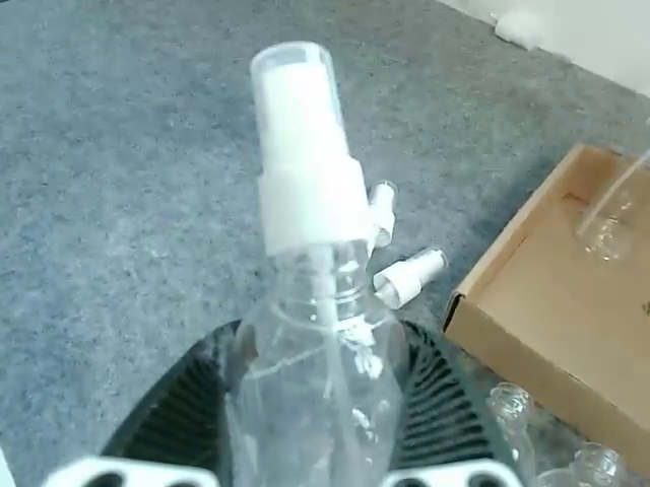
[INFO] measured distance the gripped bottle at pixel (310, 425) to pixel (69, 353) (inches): 7.8
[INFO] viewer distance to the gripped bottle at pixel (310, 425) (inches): 3.9
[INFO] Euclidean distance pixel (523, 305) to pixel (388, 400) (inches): 7.4
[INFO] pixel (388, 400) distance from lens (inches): 3.9
